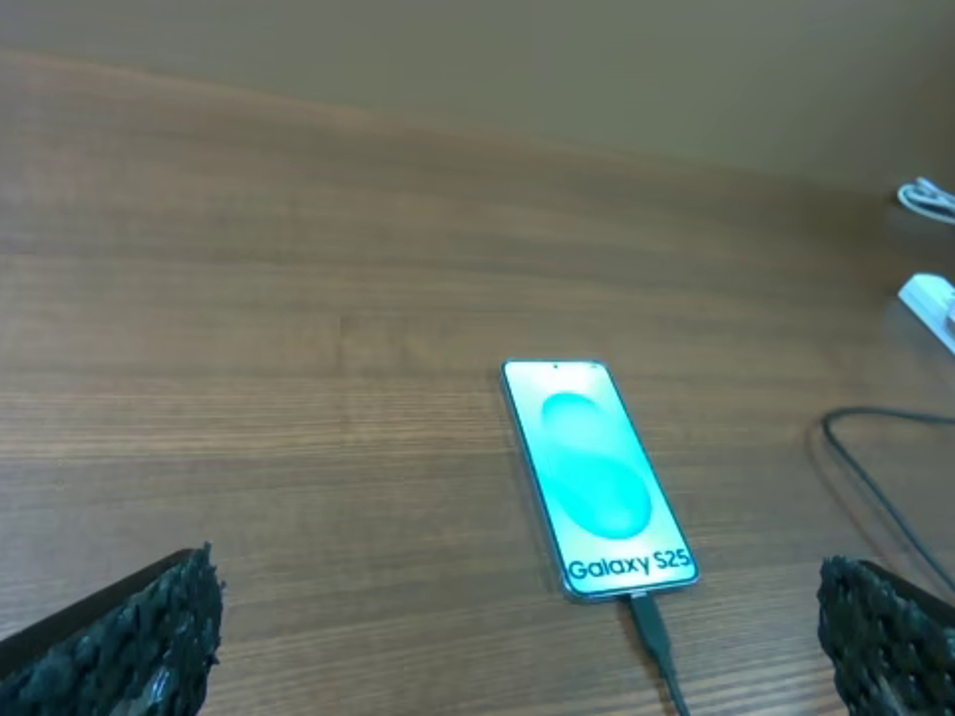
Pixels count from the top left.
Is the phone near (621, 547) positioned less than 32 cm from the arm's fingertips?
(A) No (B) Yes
B
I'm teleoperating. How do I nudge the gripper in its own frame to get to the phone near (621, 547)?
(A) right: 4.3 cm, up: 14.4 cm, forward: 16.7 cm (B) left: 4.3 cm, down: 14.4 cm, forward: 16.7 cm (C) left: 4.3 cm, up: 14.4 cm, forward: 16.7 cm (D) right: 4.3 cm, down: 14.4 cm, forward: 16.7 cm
D
